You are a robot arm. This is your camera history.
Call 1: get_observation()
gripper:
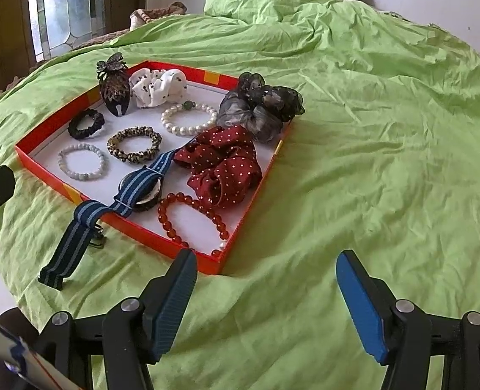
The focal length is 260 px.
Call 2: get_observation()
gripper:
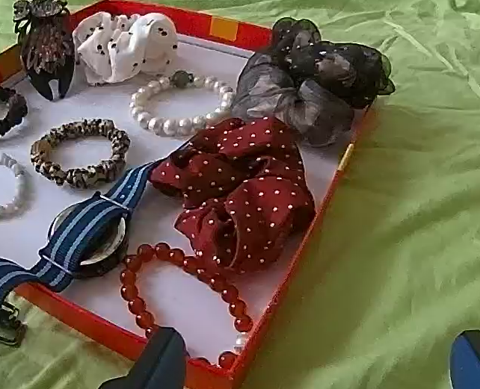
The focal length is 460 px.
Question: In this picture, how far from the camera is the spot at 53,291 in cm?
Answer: 19 centimeters.

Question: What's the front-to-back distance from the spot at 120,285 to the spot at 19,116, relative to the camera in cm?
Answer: 8 centimeters.

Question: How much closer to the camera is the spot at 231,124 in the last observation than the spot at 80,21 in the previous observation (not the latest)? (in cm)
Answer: 50 centimeters.

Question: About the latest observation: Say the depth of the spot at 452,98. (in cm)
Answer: 35 centimeters.

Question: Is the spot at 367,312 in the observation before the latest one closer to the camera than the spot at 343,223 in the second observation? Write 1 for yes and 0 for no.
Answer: 1

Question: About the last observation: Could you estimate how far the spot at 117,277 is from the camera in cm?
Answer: 20 centimeters.

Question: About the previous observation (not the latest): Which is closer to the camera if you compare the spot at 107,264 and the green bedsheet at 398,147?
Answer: The spot at 107,264.

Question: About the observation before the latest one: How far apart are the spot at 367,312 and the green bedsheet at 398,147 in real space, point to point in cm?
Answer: 34 centimeters.

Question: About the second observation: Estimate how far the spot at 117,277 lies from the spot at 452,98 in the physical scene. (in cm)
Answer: 30 centimeters.

